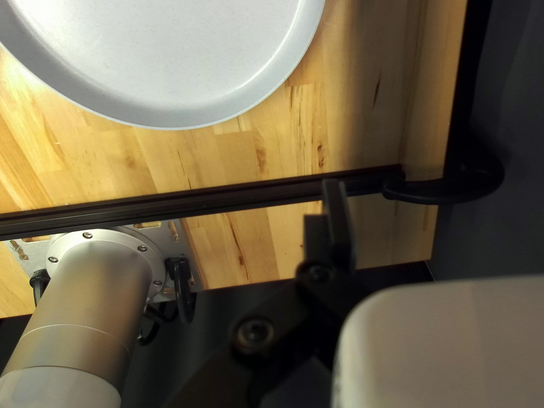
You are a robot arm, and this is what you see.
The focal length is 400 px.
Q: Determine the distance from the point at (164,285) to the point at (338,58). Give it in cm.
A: around 32.3 centimeters
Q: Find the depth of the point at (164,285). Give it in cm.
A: around 48.6 centimeters
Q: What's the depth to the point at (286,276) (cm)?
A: around 50.1 centimeters
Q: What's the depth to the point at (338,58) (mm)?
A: around 338 millimeters
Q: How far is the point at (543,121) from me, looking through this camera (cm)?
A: around 36.2 centimeters
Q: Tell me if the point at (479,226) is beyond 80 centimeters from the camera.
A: no
